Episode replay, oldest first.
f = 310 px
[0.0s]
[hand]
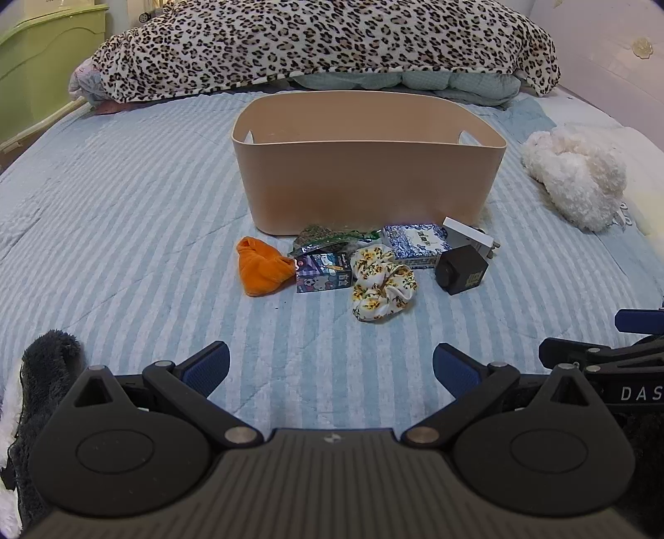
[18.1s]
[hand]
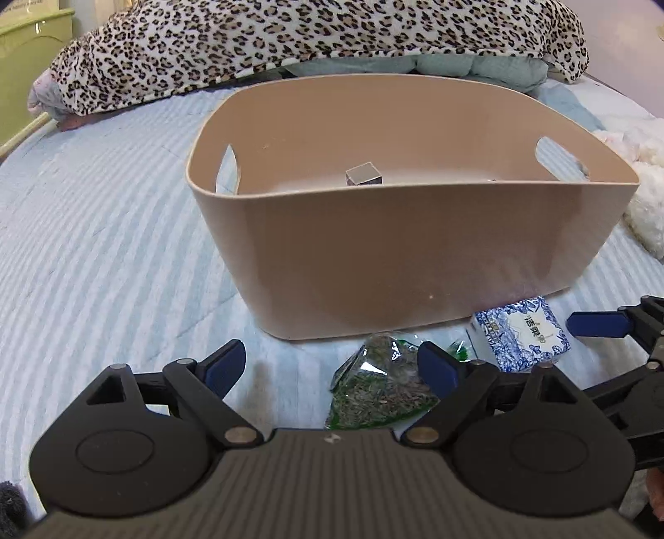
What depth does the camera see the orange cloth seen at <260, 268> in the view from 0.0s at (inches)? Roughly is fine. around 11 inches
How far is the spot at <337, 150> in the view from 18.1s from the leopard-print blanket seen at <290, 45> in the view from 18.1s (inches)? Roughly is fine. around 16 inches
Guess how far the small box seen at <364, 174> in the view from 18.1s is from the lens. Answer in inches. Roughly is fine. around 9 inches
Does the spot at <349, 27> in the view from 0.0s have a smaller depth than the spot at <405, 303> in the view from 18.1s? no
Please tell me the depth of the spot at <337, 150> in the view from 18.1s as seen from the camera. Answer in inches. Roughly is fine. around 11 inches
